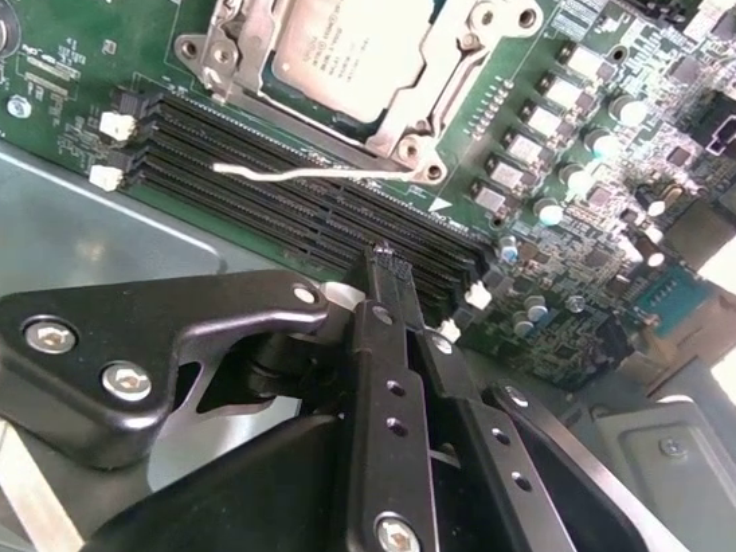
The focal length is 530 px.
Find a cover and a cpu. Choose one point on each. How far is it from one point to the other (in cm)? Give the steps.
Cover: at (446, 65), depth ≈ 16.7 cm
Cpu: at (347, 36), depth ≈ 16.4 cm
Difference across the image ≈ 3.2 cm
Depth difference = 16.7 − 16.4 = 0.3 cm
Straight-line distance = √(difference across the image² + depth difference²) = √(3.2² + 0.3²) = 3.2 cm
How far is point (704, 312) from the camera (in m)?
0.200
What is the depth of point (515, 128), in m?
0.183
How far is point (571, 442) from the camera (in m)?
0.113
